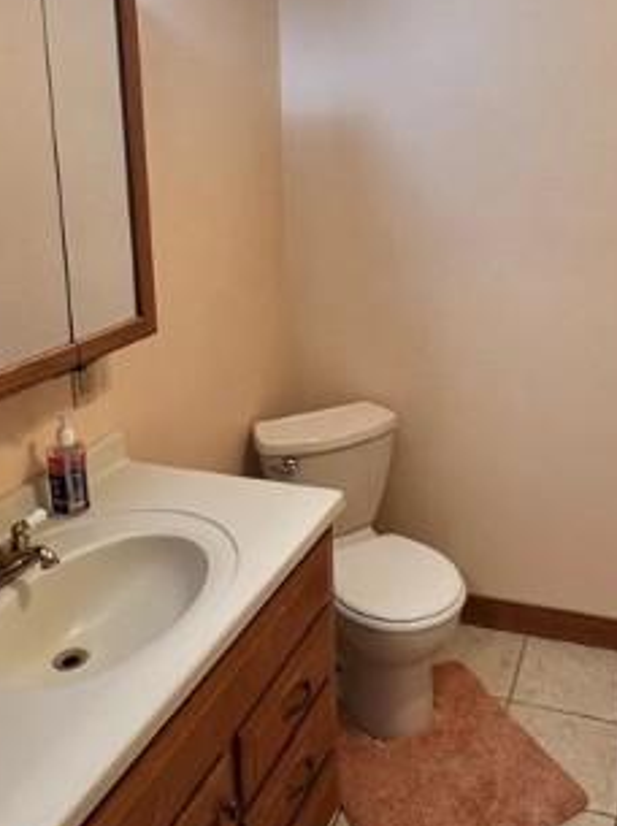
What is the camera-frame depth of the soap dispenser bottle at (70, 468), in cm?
156.3
